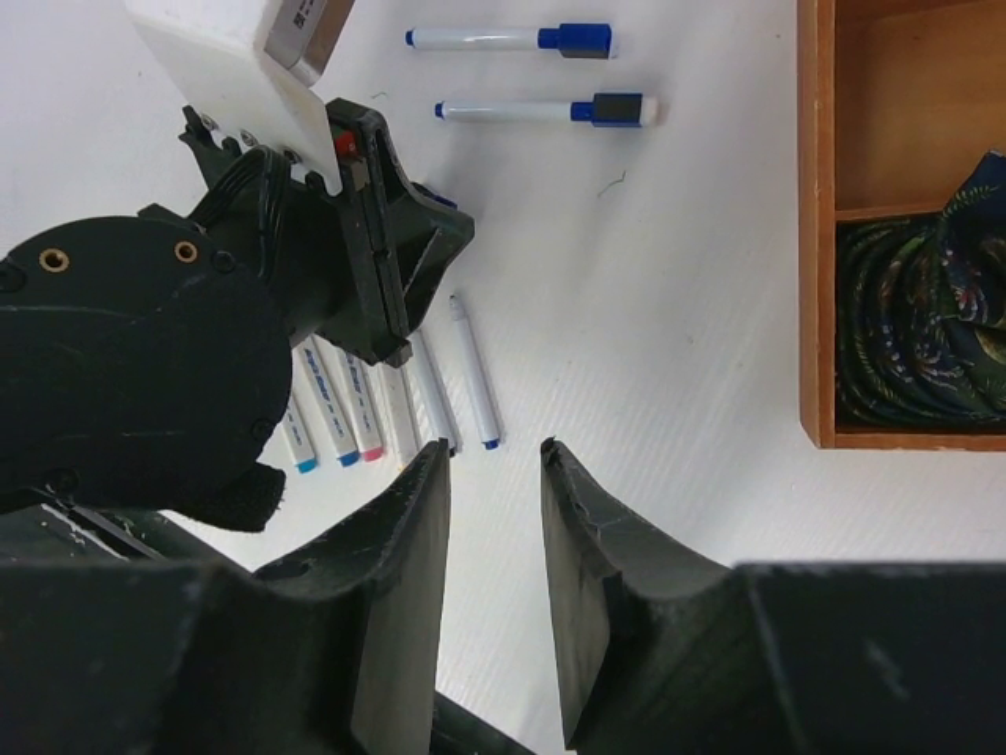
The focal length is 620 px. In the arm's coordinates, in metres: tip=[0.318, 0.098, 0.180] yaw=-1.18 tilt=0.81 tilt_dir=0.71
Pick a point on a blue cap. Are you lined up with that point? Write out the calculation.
Blue cap: pixel (577, 40)
Where the gripper would land if it went straight down: (603, 370)
Gap right in the picture: about -0.012 m
Gap up in the picture: about 0.154 m
Picture right, in the arm's axes = (cos(yaw), sin(yaw)) = (cos(-1.18), sin(-1.18)) = (0.381, -0.925)
Picture up, in the arm's axes = (-sin(yaw), cos(yaw)) = (0.925, 0.381)
Move = gap right * picture right + gap up * picture up = -0.012 * (0.381, -0.925) + 0.154 * (0.925, 0.381) = (0.138, 0.070) m
New position = tip + move = (0.318, 0.098) + (0.138, 0.070) = (0.456, 0.168) m
Length of the move = sqrt(0.138^2 + 0.070^2) = 0.155 m
Lined up (within 0.02 m)? 0.155 >= 0.02, so no
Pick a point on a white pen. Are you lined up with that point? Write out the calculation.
White pen: pixel (480, 400)
Where the gripper would land if it went straight down: (603, 370)
Gap right in the picture: about -0.064 m
Gap up in the picture: about -0.017 m
Picture right, in the arm's axes = (cos(yaw), sin(yaw)) = (cos(-1.18), sin(-1.18)) = (0.381, -0.925)
Picture up, in the arm's axes = (-sin(yaw), cos(yaw)) = (0.925, 0.381)
Move = gap right * picture right + gap up * picture up = -0.064 * (0.381, -0.925) + (-0.017) * (0.925, 0.381) = (-0.040, 0.053) m
New position = tip + move = (0.318, 0.098) + (-0.040, 0.053) = (0.278, 0.151) m
Length of the move = sqrt((-0.040)^2 + 0.053^2) = 0.066 m
Lined up (within 0.02 m)? 0.066 >= 0.02, so no
